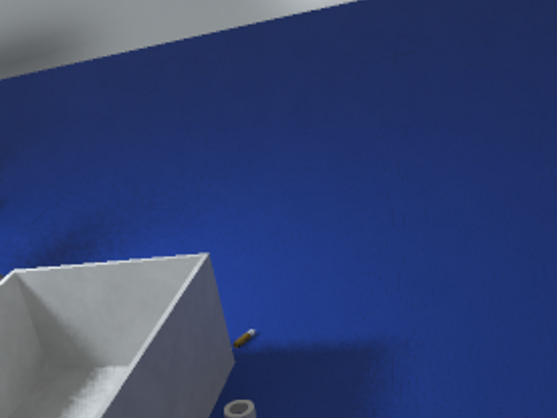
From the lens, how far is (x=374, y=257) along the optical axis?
1744mm

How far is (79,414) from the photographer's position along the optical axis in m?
1.342

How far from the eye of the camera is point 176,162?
2.751 metres

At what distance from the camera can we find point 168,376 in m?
1.138

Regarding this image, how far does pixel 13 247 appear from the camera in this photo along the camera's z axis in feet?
7.418

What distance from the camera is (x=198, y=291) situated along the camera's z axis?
1.290 meters

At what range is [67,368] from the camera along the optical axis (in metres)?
1.508

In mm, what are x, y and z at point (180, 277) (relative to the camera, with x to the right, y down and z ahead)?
(-169, 118, 1375)

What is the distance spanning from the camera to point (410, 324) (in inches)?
57.31

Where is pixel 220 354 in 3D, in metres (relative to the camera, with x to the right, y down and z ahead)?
(-0.097, 0.251, 1.364)

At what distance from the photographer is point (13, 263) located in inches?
84.00
